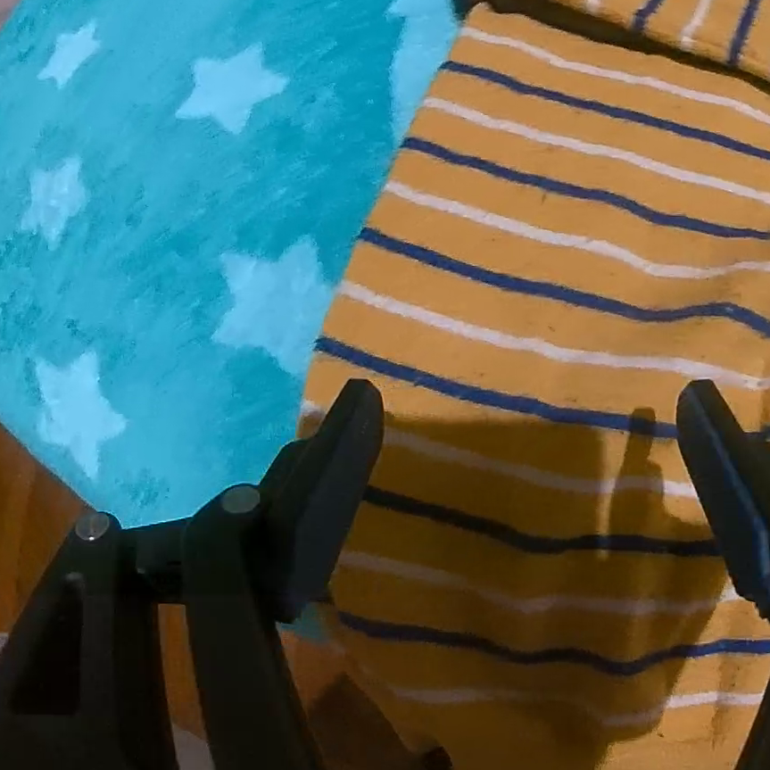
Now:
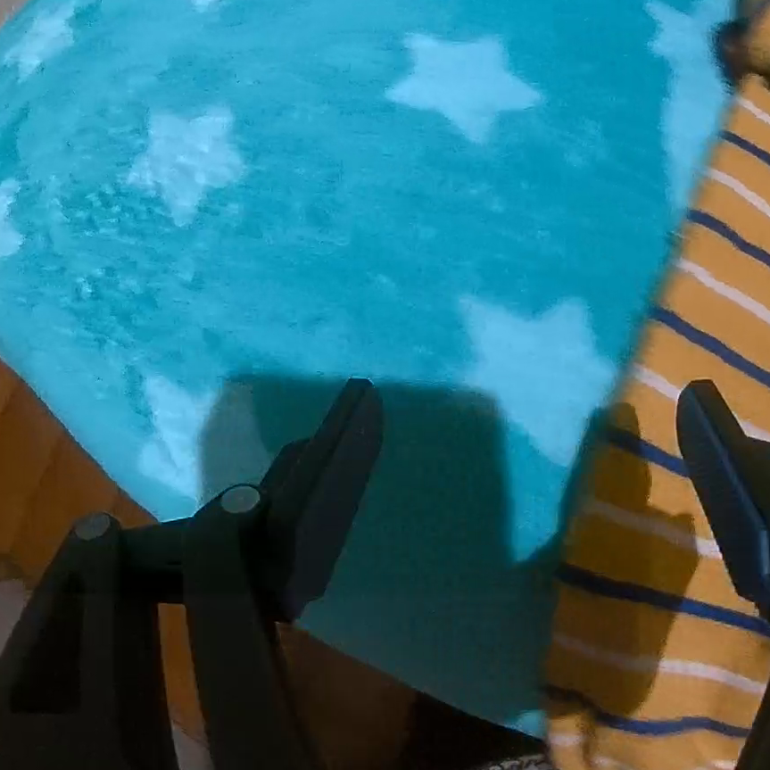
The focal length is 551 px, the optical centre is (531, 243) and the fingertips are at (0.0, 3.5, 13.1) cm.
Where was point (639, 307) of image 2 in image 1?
[357, 232]
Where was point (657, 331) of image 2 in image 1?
[358, 248]
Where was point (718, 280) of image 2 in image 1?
[422, 193]
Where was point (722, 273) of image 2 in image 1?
[427, 186]
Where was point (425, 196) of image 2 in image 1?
[200, 185]
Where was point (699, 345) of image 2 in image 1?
[402, 255]
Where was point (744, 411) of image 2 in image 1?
[455, 310]
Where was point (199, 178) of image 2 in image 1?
[62, 212]
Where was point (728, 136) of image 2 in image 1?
[446, 64]
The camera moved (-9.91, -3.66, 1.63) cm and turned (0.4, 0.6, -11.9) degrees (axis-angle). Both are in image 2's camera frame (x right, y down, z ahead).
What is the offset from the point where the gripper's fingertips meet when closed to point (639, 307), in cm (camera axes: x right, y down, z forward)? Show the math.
In image 1: (357, 232)
Lens distortion: small
Without the rotation = (357, 232) rotated by (-0.4, -0.6, 11.9) degrees = (356, 199)
Parallax in x = 356 − 639 = -283 px
Pixels from centre = 356 − 531 = -175 px
Depth = (focal length × move right − pixels from centre × move ahead) / parallax = (551 × (-9.91) − (-175) × 1.63) / (-283) = (-5460.41 − (-285.25)) / (-283) = -5175.16 / (-283) = 18.3 cm
Right of the camera = (x − centre x) × depth / focal length = (639 − 531) × 18.3 / 551 = 3.6 cm
Down from the camera = (y − centre y) × depth / focal length = (307 − 243) × 18.3 / 551 = 2.1 cm
Offset = (right, down, depth) − fingertips = (3.6, 2.1, 18.3) − (0.0, 3.5, 13.1) = (3.6, -1.4, 5.2) cm
If I closed now, would that point be between the fingertips? no
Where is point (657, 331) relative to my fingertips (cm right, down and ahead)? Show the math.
In image 1: (358, 248)
Lens distortion: small
Without the rotation = (358, 248) rotated by (-0.4, -0.6, 11.9) degrees = (354, 215)
Parallax in x = 354 − 657 = -303 px
Pixels from centre = 354 − 531 = -177 px
Depth = (focal length × move right − pixels from centre × move ahead) / parallax = (551 × (-9.91) − (-177) × 1.63) / (-303) = (-5460.41 − (-288.51)) / (-303) = -5171.9 / (-303) = 17.1 cm
Right of the camera = (x − centre x) × depth / focal length = (657 − 531) × 17.1 / 551 = 3.9 cm
Down from the camera = (y − centre y) × depth / focal length = (331 − 243) × 17.1 / 551 = 2.7 cm
Offset = (right, down, depth) − fingertips = (3.9, 2.7, 17.1) − (0.0, 3.5, 13.1) = (3.9, -0.8, 4.0) cm
If I closed now, would that point be between the fingertips? no
